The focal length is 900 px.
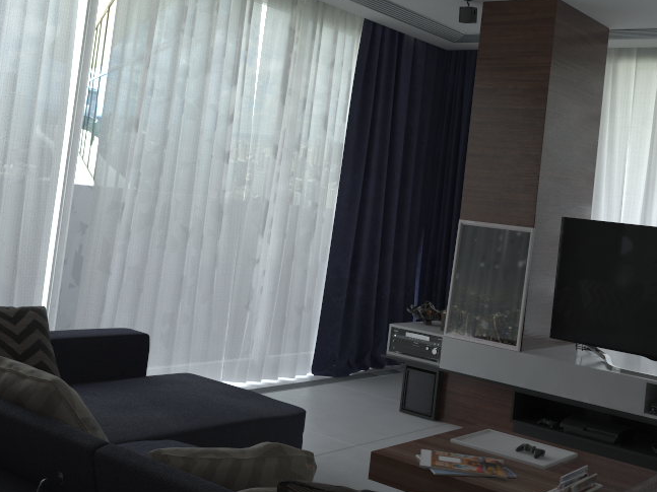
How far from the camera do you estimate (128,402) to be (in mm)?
3741

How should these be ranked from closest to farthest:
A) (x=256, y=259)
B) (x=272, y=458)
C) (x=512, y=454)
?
(x=272, y=458), (x=512, y=454), (x=256, y=259)

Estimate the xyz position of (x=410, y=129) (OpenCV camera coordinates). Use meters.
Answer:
(0.64, -0.91, 6.93)

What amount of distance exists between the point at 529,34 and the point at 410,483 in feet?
9.63

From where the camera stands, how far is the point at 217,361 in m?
5.67

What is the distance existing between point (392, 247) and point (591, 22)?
2.31 m

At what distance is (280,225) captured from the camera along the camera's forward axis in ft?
19.5

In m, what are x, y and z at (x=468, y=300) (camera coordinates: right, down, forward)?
(0.83, 0.32, 5.32)

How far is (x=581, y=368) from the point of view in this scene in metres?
4.84

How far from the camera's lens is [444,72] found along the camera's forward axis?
7169 mm

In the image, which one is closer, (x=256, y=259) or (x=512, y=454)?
(x=512, y=454)

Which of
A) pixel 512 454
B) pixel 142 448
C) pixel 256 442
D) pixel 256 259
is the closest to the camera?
pixel 142 448

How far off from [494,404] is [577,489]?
216 centimetres

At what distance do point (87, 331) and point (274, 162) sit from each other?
1.90m

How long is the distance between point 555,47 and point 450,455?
2.72 m

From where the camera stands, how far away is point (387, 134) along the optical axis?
664 cm

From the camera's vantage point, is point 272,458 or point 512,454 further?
point 512,454

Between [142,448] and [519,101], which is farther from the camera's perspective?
[519,101]

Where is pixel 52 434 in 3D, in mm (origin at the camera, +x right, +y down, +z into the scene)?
(-668, 453, 2283)

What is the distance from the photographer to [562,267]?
5.14 metres

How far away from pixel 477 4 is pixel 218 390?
9.35 feet

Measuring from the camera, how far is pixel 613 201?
20.8ft

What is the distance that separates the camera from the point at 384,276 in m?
6.85
